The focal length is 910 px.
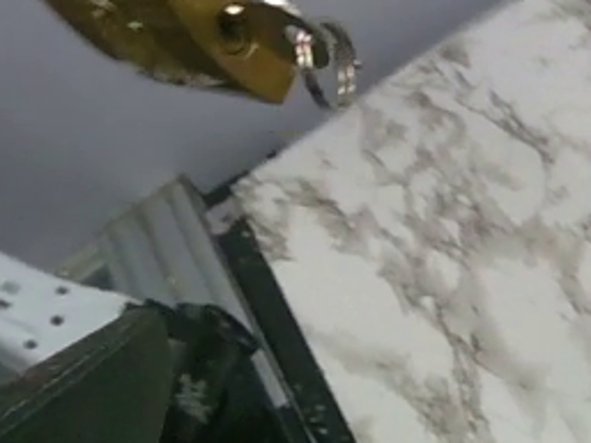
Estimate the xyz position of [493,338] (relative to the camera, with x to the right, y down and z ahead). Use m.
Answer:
(0.132, 0.079, 0.594)

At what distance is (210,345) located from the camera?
550mm

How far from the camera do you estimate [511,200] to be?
65.5 centimetres

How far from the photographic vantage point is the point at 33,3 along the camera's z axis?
2.336 feet

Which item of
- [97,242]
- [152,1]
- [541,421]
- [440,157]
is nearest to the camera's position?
[152,1]

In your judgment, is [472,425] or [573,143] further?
[573,143]

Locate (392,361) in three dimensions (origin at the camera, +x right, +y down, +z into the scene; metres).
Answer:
(0.067, 0.097, 0.625)

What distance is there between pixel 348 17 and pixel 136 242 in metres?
0.272

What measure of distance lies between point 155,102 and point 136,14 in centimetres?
66.9

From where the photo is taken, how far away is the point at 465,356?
1.957 ft

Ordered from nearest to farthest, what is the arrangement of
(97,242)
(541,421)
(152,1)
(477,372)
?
(152,1)
(541,421)
(477,372)
(97,242)

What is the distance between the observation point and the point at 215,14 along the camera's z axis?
13.5 cm

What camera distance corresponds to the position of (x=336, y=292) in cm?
68.4

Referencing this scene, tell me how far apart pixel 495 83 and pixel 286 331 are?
264mm

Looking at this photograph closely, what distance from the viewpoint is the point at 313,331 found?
0.674 meters

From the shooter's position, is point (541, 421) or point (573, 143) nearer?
point (541, 421)

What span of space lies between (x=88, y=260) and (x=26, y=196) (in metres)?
0.078

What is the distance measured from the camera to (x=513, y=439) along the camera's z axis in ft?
1.793

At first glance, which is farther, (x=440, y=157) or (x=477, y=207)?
(x=440, y=157)

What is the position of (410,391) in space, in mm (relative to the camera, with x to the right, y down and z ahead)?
(77, 114, 604)

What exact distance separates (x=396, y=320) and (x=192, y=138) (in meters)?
0.287

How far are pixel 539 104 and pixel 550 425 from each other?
273 mm

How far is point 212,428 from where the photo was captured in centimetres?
57.8
